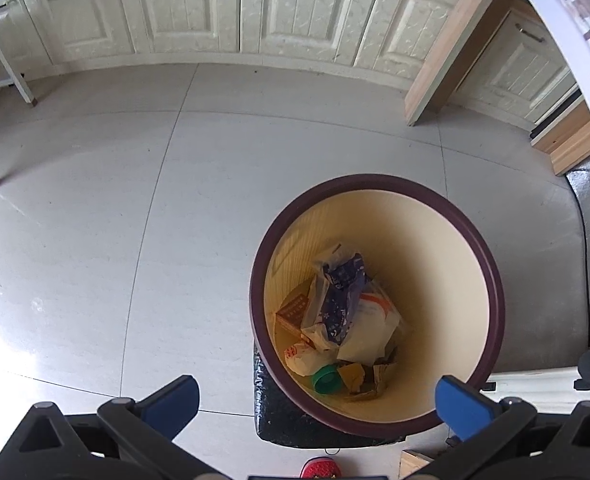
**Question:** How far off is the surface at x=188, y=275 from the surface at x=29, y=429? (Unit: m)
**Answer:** Just about 0.753m.

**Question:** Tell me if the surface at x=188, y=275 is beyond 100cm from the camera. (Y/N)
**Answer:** N.

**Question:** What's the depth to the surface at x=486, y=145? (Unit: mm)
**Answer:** About 1042mm from the camera.

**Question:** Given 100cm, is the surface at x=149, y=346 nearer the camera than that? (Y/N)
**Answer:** Y.

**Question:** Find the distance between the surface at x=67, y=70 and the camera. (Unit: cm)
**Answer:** Somewhere near 98.7cm.

